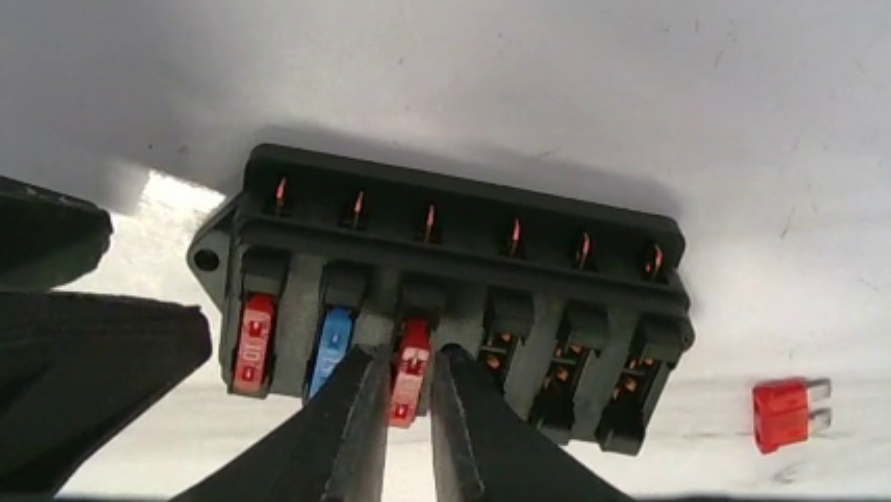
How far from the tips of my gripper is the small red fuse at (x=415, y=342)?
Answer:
0.7 centimeters
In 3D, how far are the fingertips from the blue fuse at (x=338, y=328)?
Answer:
1.2 centimeters
